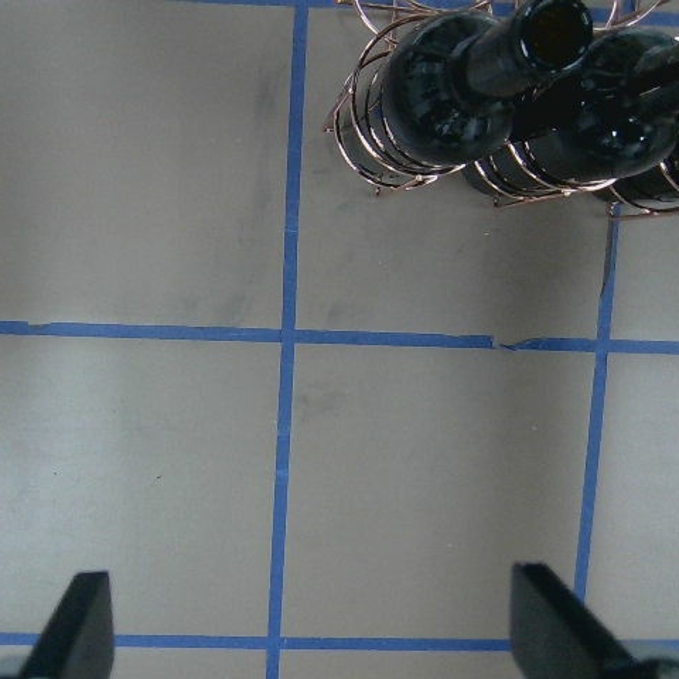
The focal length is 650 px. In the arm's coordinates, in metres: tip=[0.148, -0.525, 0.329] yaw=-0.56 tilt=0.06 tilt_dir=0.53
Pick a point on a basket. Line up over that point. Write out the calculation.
Basket: pixel (368, 135)
Spot straight below the gripper: (263, 400)
Error right in the image ≈ 0.061 m
Error up in the image ≈ 0.169 m
Image right, in the arm's axes = (cos(yaw), sin(yaw)) = (cos(-0.56), sin(-0.56)) = (0.847, -0.531)
Image up, in the arm's axes = (-sin(yaw), cos(yaw)) = (0.531, 0.847)
Move = error right × image right + error up × image up = 0.061 × (0.847, -0.531) + 0.169 × (0.531, 0.847) = (0.141, 0.111) m
Target = tip + move = (0.148, -0.525) + (0.141, 0.111) = (0.289, -0.414) m
Length of the move = √(0.141² + 0.111²) = 0.179 m
Already lined up (within 0.02 m)? 0.179 ≥ 0.02, so no
